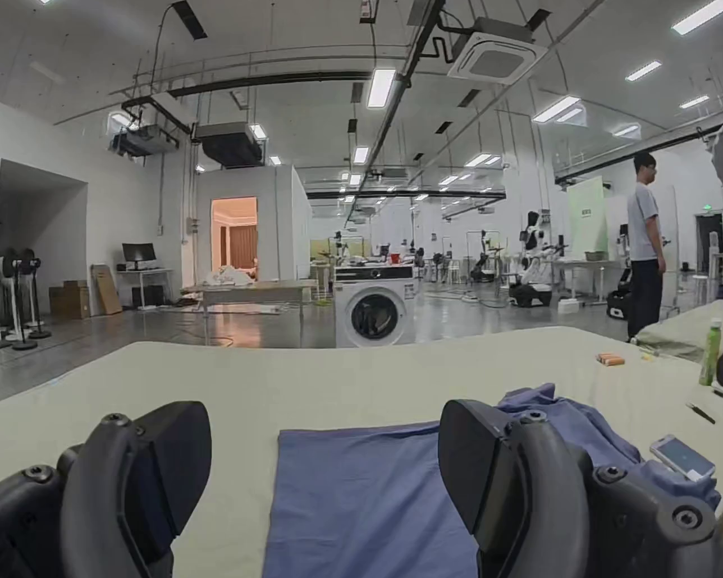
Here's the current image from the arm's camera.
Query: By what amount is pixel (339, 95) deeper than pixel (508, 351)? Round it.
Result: 6.3 m
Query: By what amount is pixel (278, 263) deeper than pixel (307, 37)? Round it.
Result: 2.2 m
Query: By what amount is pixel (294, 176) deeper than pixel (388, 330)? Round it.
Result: 4.8 m
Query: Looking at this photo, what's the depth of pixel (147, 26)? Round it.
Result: 3.5 m
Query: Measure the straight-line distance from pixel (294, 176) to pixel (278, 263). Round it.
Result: 2.2 m
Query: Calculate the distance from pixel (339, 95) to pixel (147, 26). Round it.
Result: 5.1 m
